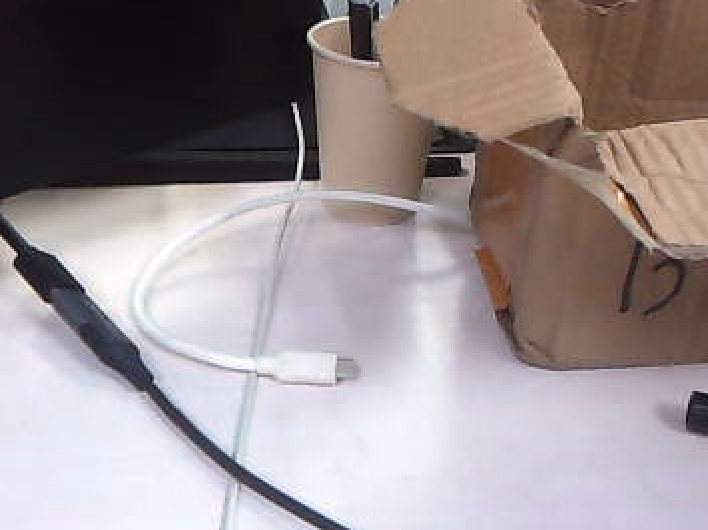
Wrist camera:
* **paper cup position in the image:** column 364, row 123
